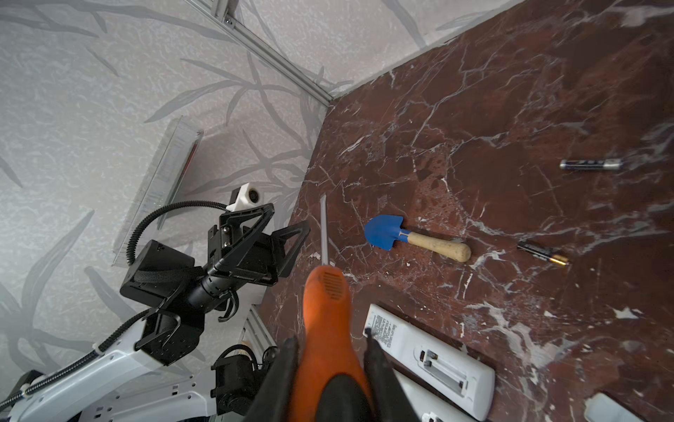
For this image, determine the depth of the spot at (479, 306). Measure in inches. A rough figure will do. -> 11 inches
What's the distance between the spot at (479, 306) and the spot at (602, 196)? Measure in inches. A rough figure will do. -> 6 inches
The spot at (272, 139) — depth? Measure in inches. A rough figure will do. -> 31 inches
Which one is closer to the lens, the spot at (259, 180) or the spot at (548, 314), in this image? -> the spot at (548, 314)
quick q: the spot at (602, 196) under 4 inches from the cam? -> no
